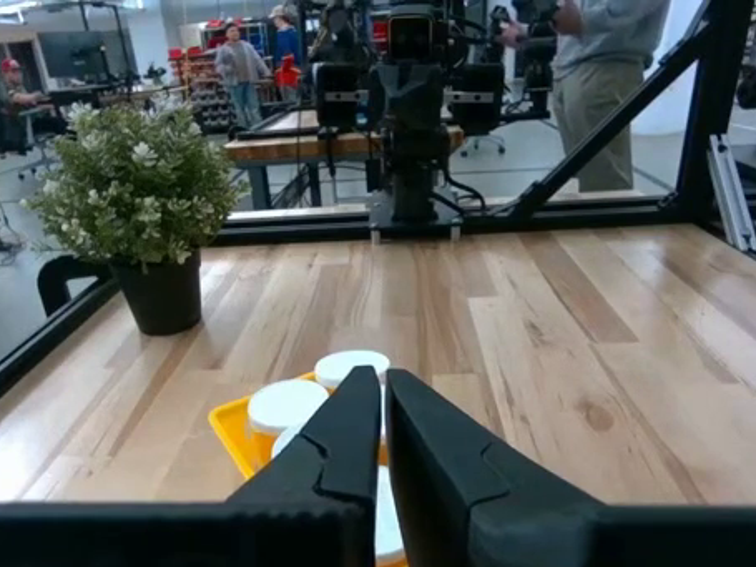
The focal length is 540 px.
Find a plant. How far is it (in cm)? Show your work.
Location: (137, 200)
Endpoints: (56, 146), (221, 224)
Size in the image = √((221 - 56)² + (224 - 146)²) = 183 px
Real size ≈ 15.4 cm
Distance from the camera = focal length × real size / size in the image = 540 × 15.4 / 183 = 45.4 cm
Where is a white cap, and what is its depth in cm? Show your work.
Location: (284, 404)
Endpoints: (250, 420), (323, 388)
Size in the image = √((323 - 250)² + (420 - 388)²) = 80 px
Real size ≈ 4.4 cm
Distance from the camera = focal length × real size / size in the image = 540 × 4.4 / 80 = 29.7 cm
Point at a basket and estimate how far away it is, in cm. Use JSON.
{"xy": [228, 418], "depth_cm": 30.8}
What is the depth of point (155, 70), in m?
4.440
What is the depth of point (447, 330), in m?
0.499
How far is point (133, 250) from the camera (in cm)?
45.7
